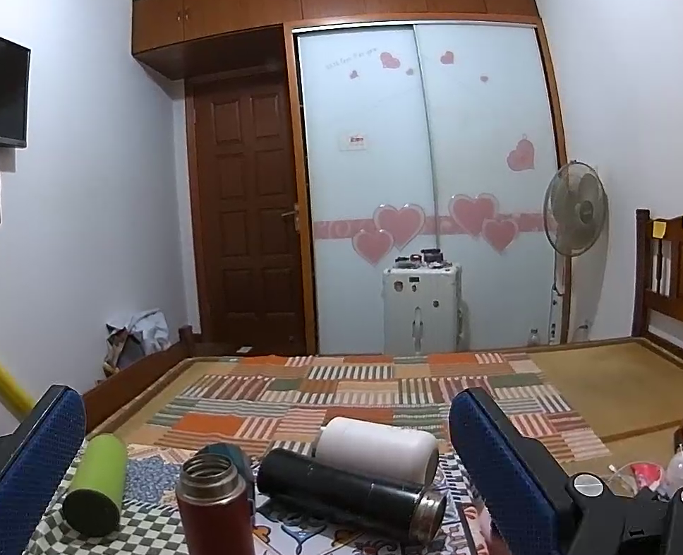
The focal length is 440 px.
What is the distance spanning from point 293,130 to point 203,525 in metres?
2.277

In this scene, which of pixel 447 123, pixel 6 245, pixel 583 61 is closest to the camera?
pixel 6 245

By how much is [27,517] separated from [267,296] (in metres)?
3.082

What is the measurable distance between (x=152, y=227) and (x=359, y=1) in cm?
193.8

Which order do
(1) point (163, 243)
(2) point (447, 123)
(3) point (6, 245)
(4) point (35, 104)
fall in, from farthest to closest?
(1) point (163, 243)
(2) point (447, 123)
(4) point (35, 104)
(3) point (6, 245)

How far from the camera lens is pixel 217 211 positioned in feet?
10.073

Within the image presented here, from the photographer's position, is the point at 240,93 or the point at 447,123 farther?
the point at 240,93

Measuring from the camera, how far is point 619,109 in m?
1.575

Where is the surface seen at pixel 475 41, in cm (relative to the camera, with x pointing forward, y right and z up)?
(221.3, 84.3, 135.6)

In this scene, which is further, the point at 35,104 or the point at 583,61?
the point at 583,61

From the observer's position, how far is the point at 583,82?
185.3 centimetres

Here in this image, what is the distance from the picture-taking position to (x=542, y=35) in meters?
2.149

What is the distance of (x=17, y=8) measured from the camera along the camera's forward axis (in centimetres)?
122.6

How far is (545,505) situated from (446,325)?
202.9cm

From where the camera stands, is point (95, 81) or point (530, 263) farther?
point (530, 263)

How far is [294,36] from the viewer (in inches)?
89.17

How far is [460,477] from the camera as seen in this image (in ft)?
1.651

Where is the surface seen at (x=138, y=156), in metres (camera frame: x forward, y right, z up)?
(2.452, -1.252, 0.769)

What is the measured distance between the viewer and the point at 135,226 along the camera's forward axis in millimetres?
2419

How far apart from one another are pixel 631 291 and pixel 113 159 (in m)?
2.748

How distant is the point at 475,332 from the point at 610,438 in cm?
158.4

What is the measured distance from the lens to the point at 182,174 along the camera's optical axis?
3025mm

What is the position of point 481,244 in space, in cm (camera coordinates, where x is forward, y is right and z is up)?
(237.7, 79.6, 18.0)
